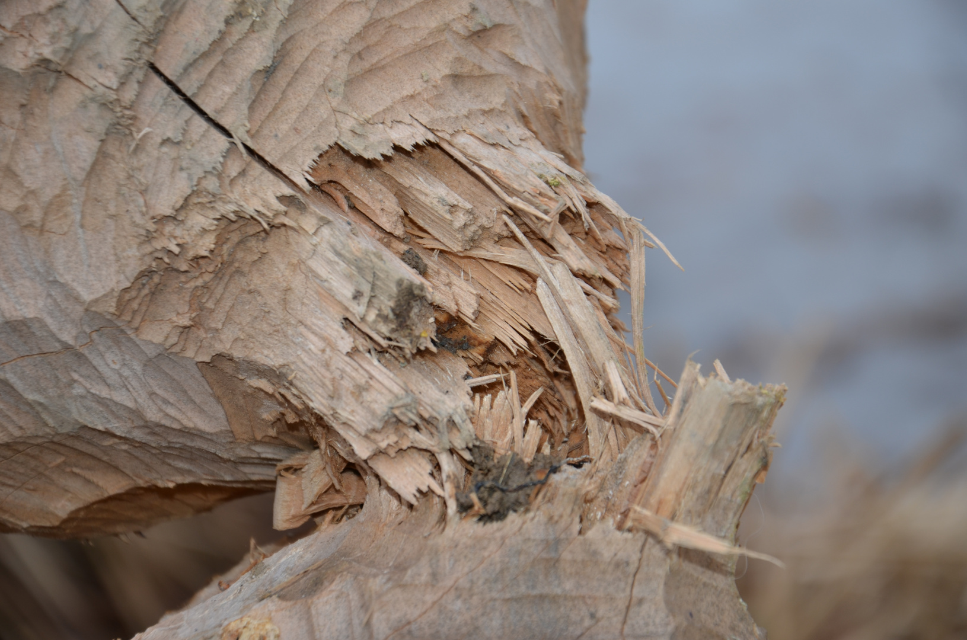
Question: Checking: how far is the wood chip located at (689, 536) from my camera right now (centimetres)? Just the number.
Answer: 18.1

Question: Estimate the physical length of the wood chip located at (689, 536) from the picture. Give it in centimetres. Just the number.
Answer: 3.8

